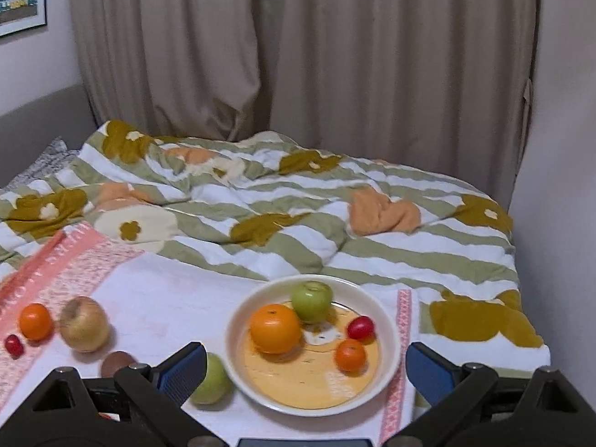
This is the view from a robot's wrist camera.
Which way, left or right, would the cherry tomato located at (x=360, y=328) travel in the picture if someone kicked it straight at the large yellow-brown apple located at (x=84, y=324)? Left
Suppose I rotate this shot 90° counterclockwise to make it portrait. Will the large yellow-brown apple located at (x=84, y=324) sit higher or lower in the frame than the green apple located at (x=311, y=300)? Lower
